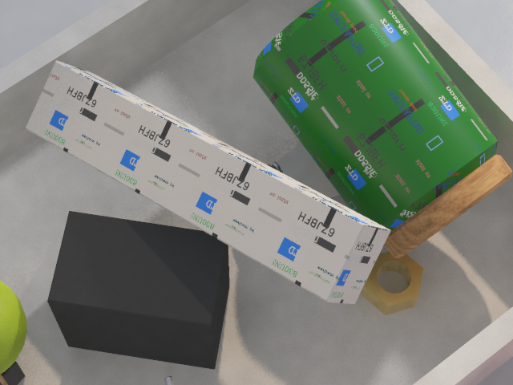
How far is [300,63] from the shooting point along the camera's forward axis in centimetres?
64.5

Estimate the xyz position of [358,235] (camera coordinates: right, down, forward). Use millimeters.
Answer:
(49, 21, 582)

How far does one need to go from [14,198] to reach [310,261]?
0.768ft

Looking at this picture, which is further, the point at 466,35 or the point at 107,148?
the point at 466,35

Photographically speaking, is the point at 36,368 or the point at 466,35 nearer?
the point at 36,368

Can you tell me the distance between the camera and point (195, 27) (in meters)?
0.783

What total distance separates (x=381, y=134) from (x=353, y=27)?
0.059 m

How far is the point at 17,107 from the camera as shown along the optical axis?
2.349 feet

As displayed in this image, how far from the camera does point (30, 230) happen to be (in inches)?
28.93

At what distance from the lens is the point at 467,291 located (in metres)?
0.721

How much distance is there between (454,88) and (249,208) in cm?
13.9

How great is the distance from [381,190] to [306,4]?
206 millimetres

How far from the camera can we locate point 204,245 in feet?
2.108

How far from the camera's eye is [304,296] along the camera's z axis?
0.719 meters

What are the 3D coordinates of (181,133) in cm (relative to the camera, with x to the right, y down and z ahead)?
(-3.9, -3.1, 63.1)

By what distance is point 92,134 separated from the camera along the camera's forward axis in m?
0.656

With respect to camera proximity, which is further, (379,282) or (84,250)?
(379,282)
